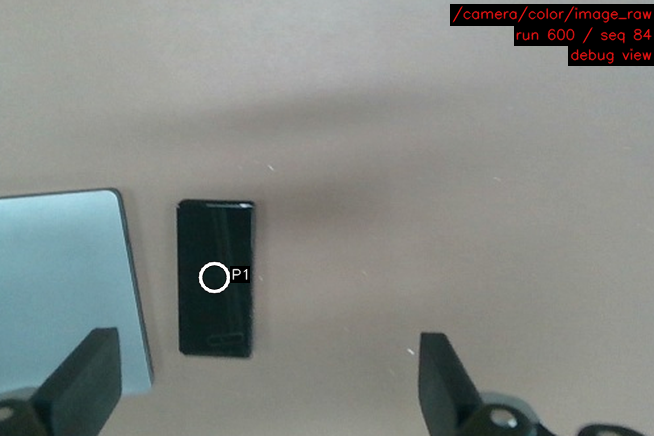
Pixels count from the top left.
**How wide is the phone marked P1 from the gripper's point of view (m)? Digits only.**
0.072

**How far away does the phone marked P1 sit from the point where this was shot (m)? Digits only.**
0.488

